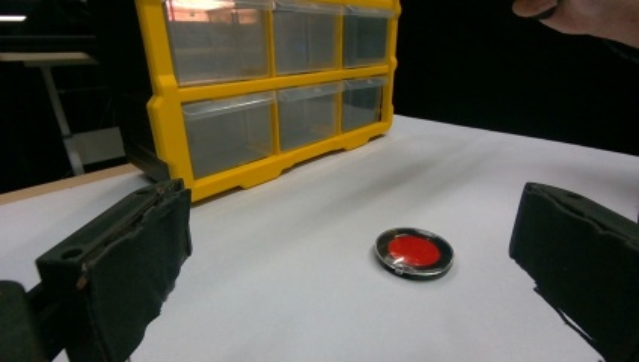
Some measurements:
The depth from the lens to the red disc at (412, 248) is 0.263 m.
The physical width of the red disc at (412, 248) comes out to 0.039 m.
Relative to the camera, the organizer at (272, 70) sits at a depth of 0.378 m.
